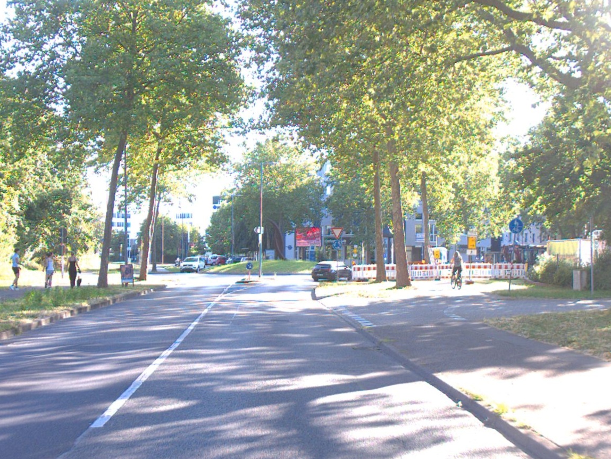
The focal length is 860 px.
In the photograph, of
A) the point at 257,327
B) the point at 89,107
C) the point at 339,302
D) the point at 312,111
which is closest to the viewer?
the point at 257,327

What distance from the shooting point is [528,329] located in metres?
17.5

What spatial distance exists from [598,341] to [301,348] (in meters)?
5.01

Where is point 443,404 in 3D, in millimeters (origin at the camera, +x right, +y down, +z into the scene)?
(1512, 1825, 9387)

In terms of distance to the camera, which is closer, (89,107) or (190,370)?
(190,370)

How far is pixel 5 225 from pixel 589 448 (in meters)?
60.0

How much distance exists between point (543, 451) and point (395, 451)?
1291 millimetres

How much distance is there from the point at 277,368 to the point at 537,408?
164 inches

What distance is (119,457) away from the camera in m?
6.36

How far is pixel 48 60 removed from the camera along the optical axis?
1366 inches

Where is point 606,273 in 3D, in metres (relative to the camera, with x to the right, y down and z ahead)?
(12.77, 1.80, 36.83)

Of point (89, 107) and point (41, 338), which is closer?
point (41, 338)

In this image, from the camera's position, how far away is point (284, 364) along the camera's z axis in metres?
12.5

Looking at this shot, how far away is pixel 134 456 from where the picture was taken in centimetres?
663

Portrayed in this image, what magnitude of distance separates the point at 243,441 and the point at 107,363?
5.61 metres

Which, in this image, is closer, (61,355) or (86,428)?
(86,428)

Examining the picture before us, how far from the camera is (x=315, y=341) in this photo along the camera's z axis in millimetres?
16613

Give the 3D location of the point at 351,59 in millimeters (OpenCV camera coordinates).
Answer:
(1024, -3630, 19478)

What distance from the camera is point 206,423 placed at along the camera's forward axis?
7.83 m

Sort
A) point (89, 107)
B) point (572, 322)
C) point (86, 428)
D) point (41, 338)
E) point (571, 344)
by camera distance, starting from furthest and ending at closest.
point (89, 107)
point (572, 322)
point (41, 338)
point (571, 344)
point (86, 428)

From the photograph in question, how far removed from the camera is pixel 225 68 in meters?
36.4

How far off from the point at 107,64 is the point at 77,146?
385 cm

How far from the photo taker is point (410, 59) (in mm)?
22328
